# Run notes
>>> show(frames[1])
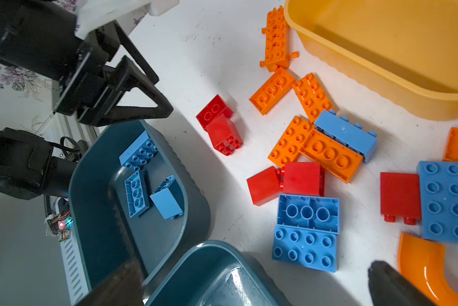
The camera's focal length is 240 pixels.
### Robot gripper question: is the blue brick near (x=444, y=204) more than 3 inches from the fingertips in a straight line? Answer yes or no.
Yes.

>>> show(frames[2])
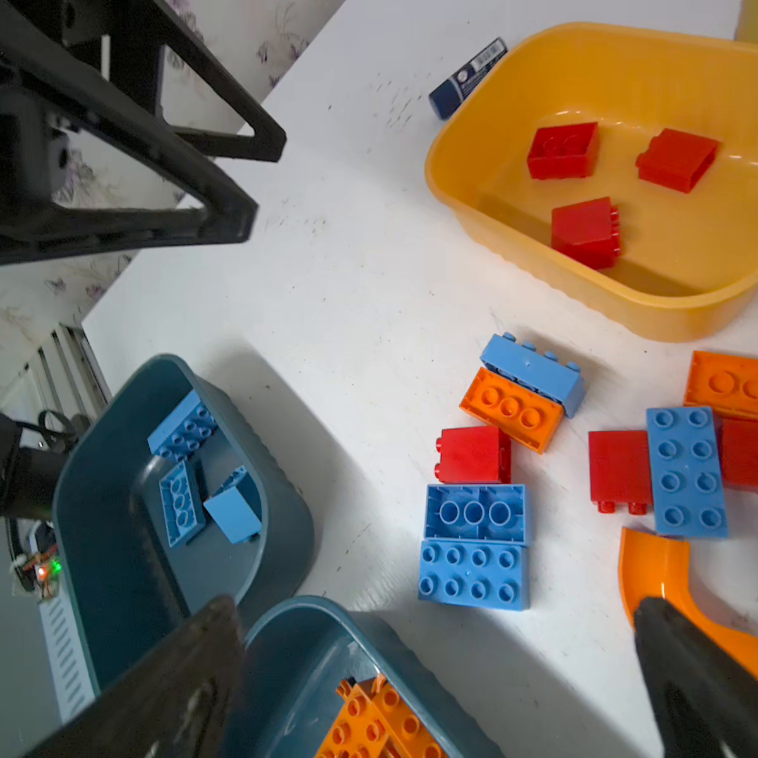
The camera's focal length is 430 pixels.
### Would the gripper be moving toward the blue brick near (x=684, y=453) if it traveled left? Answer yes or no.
No.

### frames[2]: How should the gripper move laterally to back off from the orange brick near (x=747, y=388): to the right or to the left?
left

